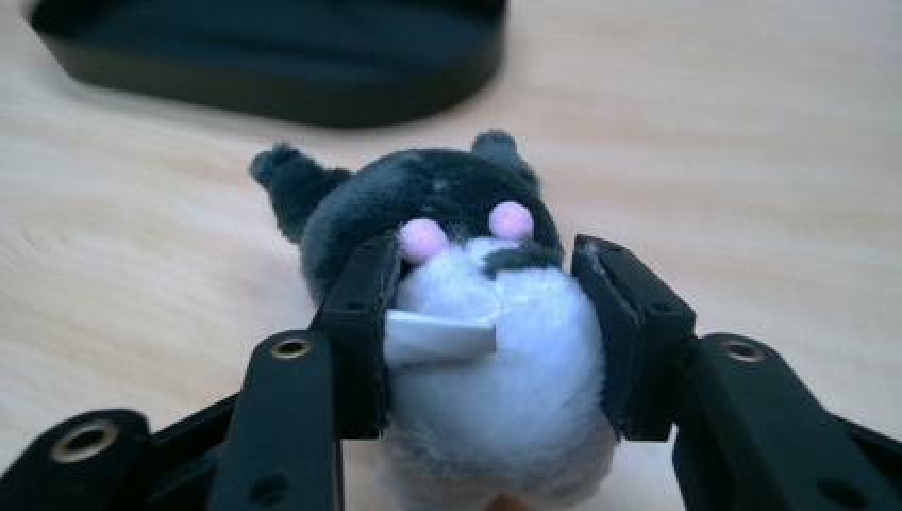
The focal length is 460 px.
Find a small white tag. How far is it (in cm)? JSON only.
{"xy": [426, 339], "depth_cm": 7.7}
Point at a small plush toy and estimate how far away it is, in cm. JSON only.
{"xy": [498, 431], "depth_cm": 7.8}
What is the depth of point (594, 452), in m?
0.08
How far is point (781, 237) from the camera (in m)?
0.18
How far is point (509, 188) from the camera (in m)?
0.11
